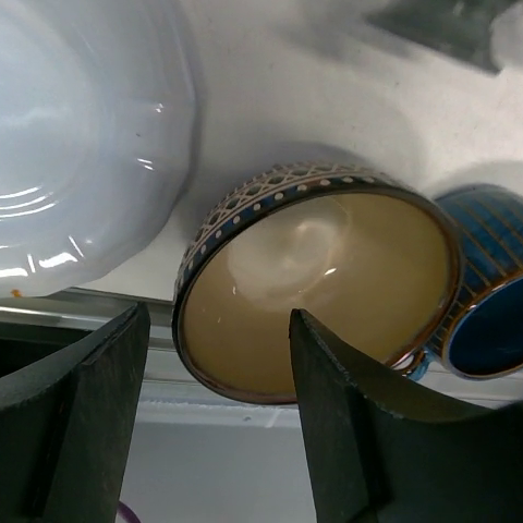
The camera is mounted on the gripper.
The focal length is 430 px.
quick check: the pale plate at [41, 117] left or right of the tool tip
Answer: Left for the pale plate at [41, 117].
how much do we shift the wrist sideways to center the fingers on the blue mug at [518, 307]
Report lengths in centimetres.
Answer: It's 16 centimetres to the right.
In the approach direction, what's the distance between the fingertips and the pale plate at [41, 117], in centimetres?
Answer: 5 centimetres.
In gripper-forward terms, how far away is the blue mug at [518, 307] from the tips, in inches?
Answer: Around 2 inches to go.
